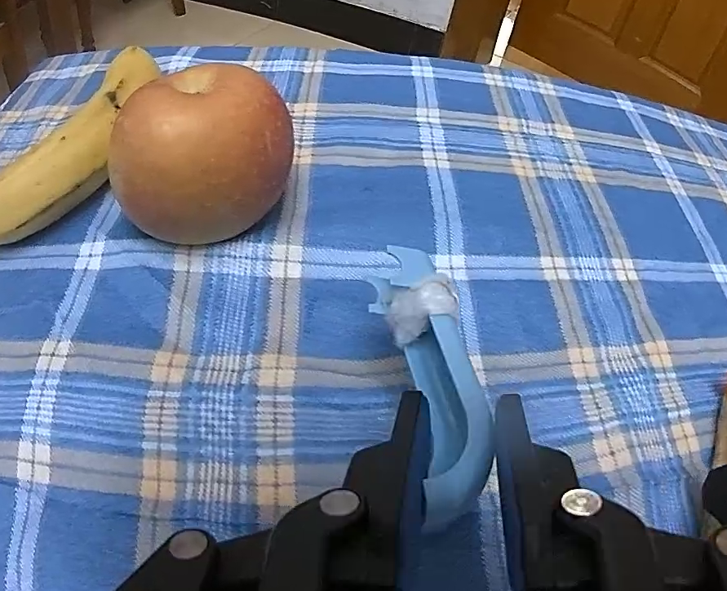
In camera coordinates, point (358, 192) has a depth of 219 mm.
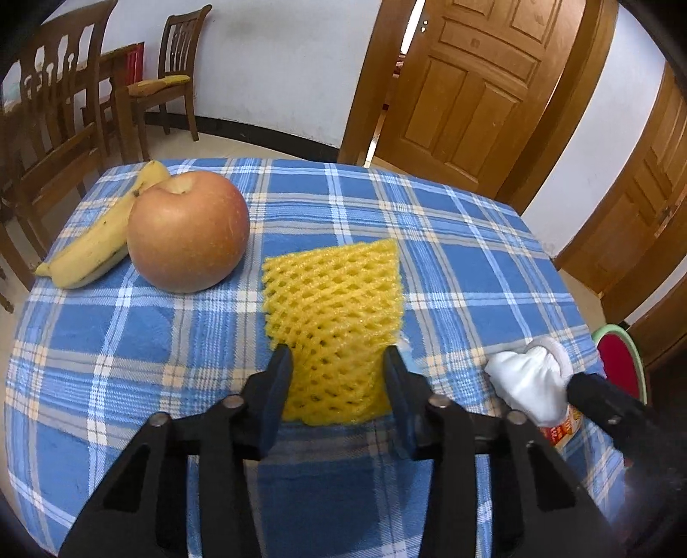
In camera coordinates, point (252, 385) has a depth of 85 mm.
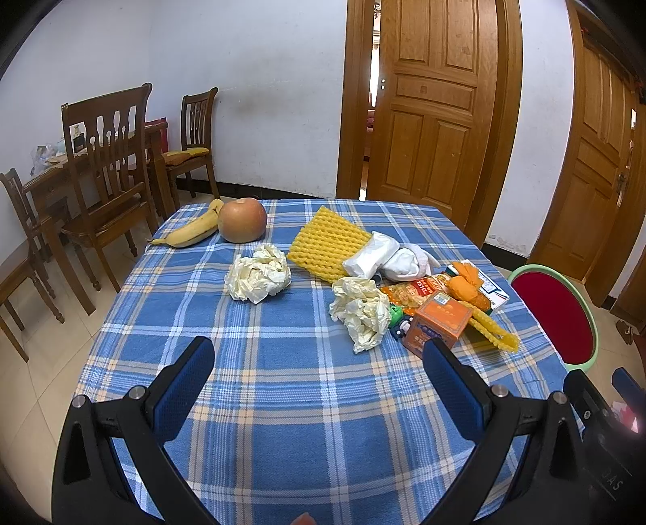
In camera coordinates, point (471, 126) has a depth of 1111 mm.
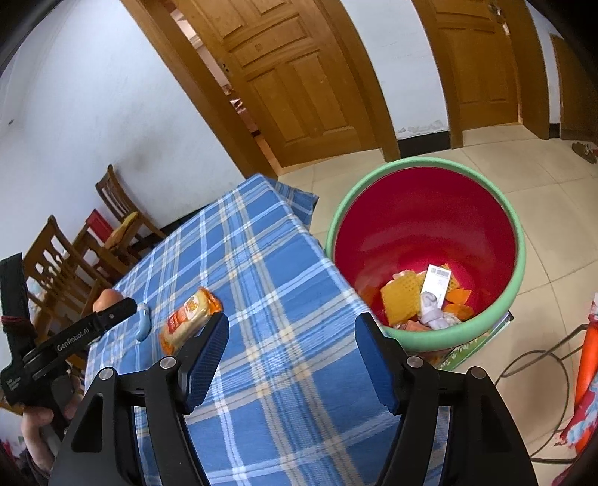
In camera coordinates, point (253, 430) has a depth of 145 mm.
